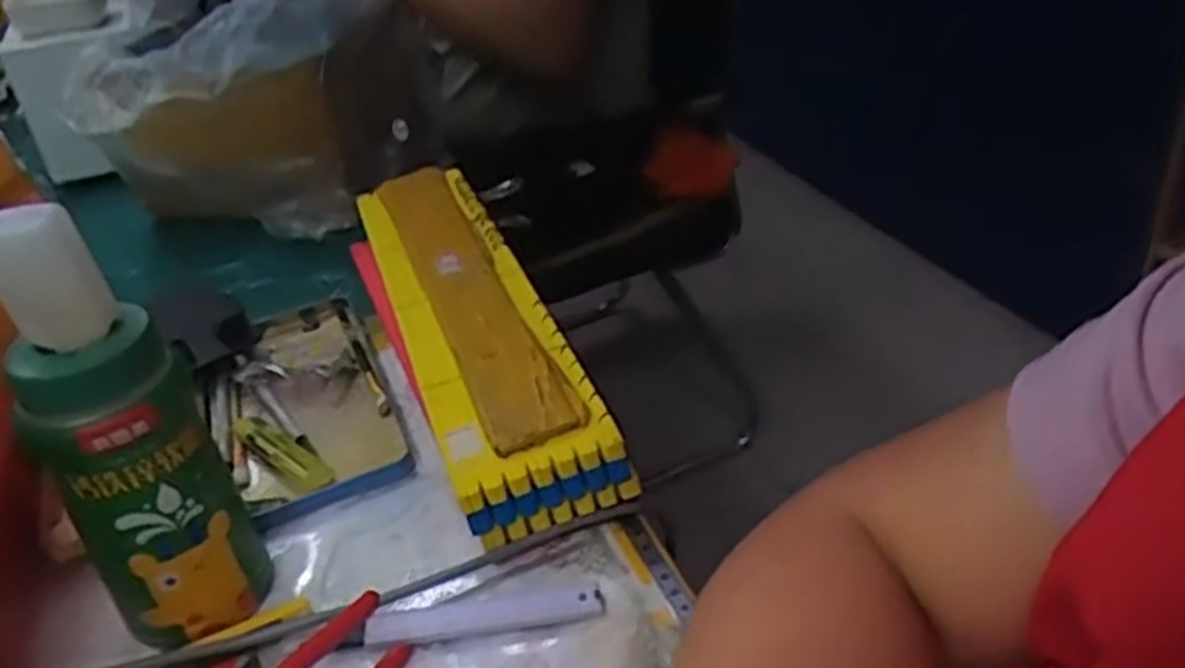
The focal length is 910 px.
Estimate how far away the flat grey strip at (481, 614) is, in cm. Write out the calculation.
Opposite edges: (359, 634), (605, 599)
Physical size ≈ 10.8 cm
Apparent size = √((605 − 359)² + (634 − 599)²) = 248 px
Depth = focal length × physical size / apparent size = 910 × 10.8 / 248 = 39.6 cm
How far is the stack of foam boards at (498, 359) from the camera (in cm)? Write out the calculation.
Opposite edges: (431, 168), (559, 524)
Physical size ≈ 22.3 cm
Apparent size = √((559 − 431)² + (524 − 168)²) = 378 px
Depth = focal length × physical size / apparent size = 910 × 22.3 / 378 = 53.7 cm
